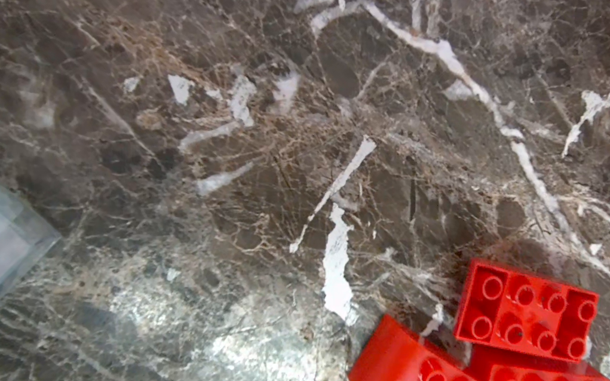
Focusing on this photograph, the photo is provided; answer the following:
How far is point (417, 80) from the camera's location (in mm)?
167

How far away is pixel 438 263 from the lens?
0.572 feet

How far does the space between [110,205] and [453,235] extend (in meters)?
0.140

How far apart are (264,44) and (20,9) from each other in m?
0.082

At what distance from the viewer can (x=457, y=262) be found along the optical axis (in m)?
0.175

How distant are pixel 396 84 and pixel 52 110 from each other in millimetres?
128

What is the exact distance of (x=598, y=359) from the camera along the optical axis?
0.182 metres

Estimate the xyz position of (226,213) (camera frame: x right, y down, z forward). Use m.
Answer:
(-0.030, 0.009, 0.169)

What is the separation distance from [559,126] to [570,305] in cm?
7.7

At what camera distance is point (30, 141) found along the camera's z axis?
164 millimetres

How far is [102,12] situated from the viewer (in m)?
0.161

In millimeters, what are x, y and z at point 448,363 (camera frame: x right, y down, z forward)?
(60, 68, 158)

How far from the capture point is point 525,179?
17.3 cm

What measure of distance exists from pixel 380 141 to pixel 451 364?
93 millimetres

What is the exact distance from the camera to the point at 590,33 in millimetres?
168

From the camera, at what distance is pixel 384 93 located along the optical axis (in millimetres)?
167

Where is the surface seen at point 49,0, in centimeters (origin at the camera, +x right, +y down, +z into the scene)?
(-8.7, -6.2, 16.1)

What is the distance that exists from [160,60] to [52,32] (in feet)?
0.117
